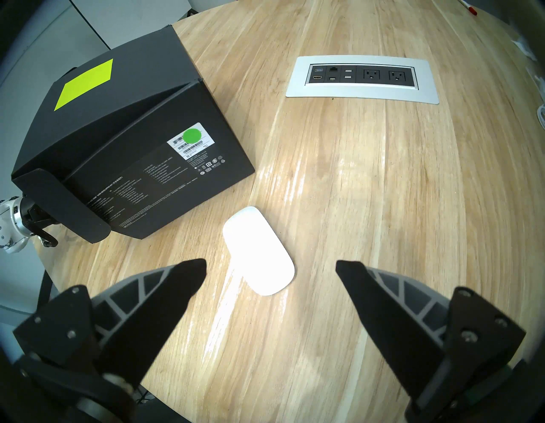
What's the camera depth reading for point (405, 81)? 29.6 cm.
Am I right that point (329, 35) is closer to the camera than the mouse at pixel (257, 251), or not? No.
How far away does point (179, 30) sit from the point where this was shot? 64.6 cm.
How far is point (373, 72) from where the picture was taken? 32.0 cm.
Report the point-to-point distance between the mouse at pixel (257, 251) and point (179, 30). 86.5 cm.
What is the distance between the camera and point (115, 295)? 6.6 cm.
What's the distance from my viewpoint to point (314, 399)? 18.0 cm.
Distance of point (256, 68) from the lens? 40.4 cm.
